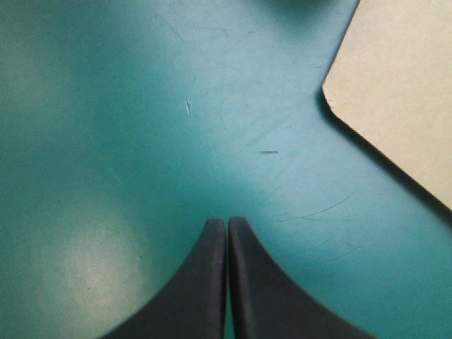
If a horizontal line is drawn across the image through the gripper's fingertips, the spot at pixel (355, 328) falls below it.
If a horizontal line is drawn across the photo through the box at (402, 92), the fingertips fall below it.
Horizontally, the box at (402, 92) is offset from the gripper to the right.
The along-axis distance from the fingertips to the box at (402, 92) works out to 8.4 cm.
